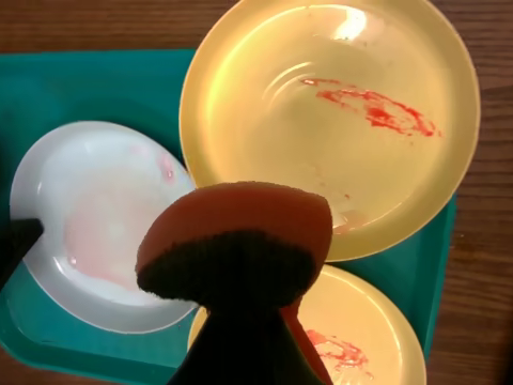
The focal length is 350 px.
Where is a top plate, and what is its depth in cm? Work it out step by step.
Location: (330, 99)
Edges: (181, 130), (477, 130)
Size in pixels = 477 - 181 = 296 px
True size: about 18.5 cm
Depth = focal length * true size / size in pixels = 350 * 18.5 / 296 = 21.9 cm
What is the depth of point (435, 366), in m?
0.282
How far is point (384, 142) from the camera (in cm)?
23.2
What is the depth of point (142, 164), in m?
0.284
